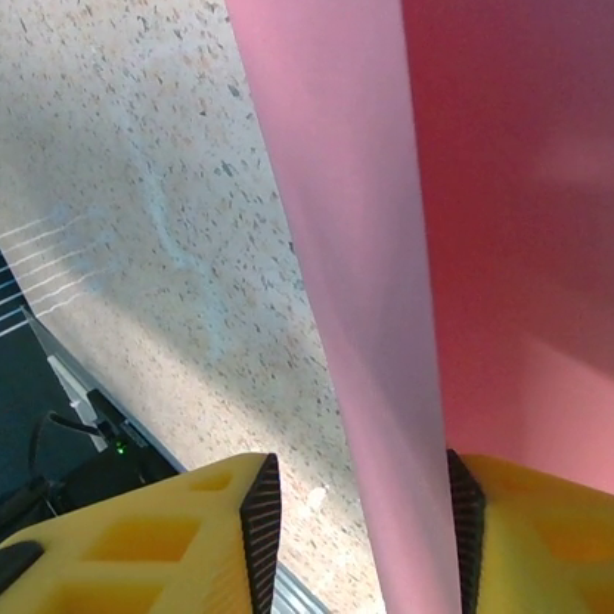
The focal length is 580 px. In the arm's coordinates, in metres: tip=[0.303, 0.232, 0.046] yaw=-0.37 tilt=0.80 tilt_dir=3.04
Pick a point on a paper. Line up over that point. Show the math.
Paper: pixel (557, 201)
Going straight down, the gripper lands at: (496, 357)
Error right in the image ≈ 0.006 m
Error up in the image ≈ 0.038 m
Image right, in the arm's axes = (cos(yaw), sin(yaw)) = (cos(-0.37), sin(-0.37)) = (0.932, -0.362)
Image up, in the arm's axes = (-sin(yaw), cos(yaw)) = (0.362, 0.932)
Move = error right × image right + error up × image up = 0.006 × (0.932, -0.362) + 0.038 × (0.362, 0.932) = (0.019, 0.033) m
Target = tip + move = (0.303, 0.232) + (0.019, 0.033) = (0.322, 0.265) m
Length of the move = √(0.019² + 0.033²) = 0.038 m
Lined up to begin with (within 0.02 m)? 0.038 ≥ 0.02, so no
